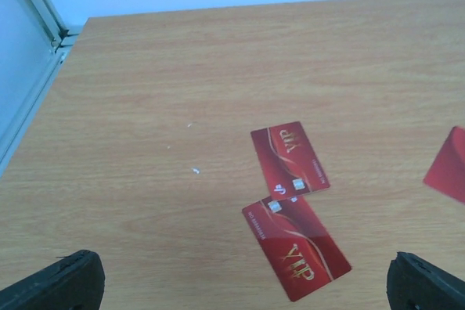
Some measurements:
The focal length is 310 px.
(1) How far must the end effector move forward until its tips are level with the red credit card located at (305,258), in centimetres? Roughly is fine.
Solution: 11 centimetres
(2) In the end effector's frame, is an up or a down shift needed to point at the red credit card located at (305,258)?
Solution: down
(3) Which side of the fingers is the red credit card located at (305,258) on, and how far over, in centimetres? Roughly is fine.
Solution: 5 centimetres to the right
